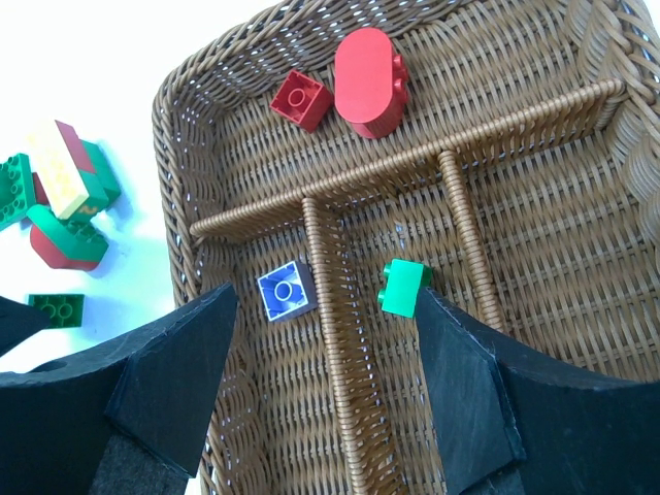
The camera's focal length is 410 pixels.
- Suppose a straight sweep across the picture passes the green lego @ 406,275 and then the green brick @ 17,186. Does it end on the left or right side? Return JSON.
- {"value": "left"}
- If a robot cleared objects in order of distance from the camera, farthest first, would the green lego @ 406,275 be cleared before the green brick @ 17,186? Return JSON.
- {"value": "no"}
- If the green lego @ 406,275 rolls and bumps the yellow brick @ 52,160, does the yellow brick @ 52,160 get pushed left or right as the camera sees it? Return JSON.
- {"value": "left"}
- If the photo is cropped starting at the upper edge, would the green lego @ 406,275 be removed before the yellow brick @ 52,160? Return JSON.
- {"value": "no"}
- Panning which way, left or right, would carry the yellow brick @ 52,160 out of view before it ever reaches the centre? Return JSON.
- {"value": "right"}
